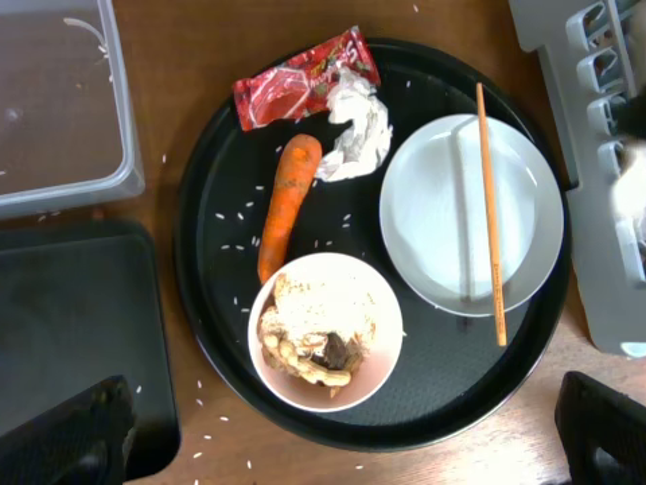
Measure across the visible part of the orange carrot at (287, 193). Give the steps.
Real size: about 12.2 cm
Edges: (258, 275), (308, 137)
Size in pixels = sqrt((308 - 258)^2 + (275 - 137)^2) = 147 px
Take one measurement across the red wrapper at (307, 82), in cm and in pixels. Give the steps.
Real size: about 13.0 cm
Edges: (238, 115), (371, 54)
Size in pixels = sqrt((371 - 238)^2 + (115 - 54)^2) = 146 px
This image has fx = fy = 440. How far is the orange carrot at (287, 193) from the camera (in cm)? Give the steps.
Distance = focal length * real size / size in pixels = 440 * 12.2 / 147 = 36.5 cm
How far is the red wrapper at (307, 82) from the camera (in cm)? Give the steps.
Distance = focal length * real size / size in pixels = 440 * 13.0 / 146 = 39.2 cm
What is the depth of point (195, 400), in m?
0.360
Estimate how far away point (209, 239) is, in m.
0.368
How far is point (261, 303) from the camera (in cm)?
33.3
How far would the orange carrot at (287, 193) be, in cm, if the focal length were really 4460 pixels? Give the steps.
Distance = focal length * real size / size in pixels = 4460 * 12.2 / 147 = 370.1 cm
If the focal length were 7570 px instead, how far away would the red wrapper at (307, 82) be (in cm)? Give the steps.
Distance = focal length * real size / size in pixels = 7570 * 13.0 / 146 = 674.0 cm
